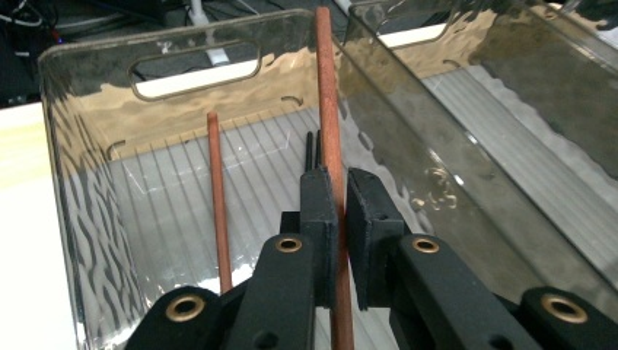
Operator: depth check: the point at column 510, row 267 vs the point at column 477, row 194, which is farther
Use a full sentence.
Robot: Between the point at column 510, row 267 and the point at column 477, row 194, the more distant from the lens is the point at column 477, row 194.
Operator: How far does the point at column 16, row 149 lie from the point of view of this shot? Use a full sentence.
Robot: The distance from the camera to the point at column 16, row 149 is 8.1 inches.
Operator: Is the point at column 386, row 101 located more distant from the camera compared to the point at column 114, row 32? (yes/no)
Robot: No.
